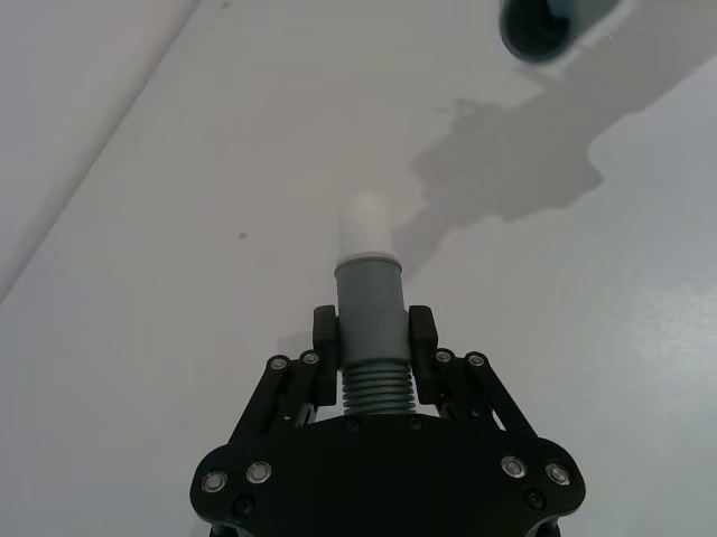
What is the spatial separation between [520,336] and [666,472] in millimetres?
87

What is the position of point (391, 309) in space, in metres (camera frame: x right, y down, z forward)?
(0.012, 0.014, 0.158)

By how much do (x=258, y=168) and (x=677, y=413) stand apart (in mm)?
315

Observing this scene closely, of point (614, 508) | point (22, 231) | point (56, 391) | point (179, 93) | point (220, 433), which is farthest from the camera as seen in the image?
point (179, 93)

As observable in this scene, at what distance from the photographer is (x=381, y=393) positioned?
5.77 inches

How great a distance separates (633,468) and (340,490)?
0.579 feet

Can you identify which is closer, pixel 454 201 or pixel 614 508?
pixel 614 508

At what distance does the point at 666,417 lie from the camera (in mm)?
209

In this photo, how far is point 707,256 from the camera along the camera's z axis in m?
0.237

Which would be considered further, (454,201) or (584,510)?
(454,201)

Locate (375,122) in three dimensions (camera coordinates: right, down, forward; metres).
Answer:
(0.014, -0.115, 0.343)

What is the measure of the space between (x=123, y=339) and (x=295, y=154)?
186mm

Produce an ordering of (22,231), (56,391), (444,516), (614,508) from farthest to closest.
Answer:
(22,231) → (56,391) → (614,508) → (444,516)

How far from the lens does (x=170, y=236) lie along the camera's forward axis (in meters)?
0.341

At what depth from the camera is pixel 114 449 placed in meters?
0.262

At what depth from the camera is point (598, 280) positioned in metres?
0.245

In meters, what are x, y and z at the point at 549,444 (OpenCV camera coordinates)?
(0.046, 0.042, 0.105)

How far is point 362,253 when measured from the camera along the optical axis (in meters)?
0.166

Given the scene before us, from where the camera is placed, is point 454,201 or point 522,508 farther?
point 454,201

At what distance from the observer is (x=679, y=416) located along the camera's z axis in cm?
20.8

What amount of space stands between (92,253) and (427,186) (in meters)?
0.267

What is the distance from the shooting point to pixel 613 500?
197 millimetres

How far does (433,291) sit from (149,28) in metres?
0.432
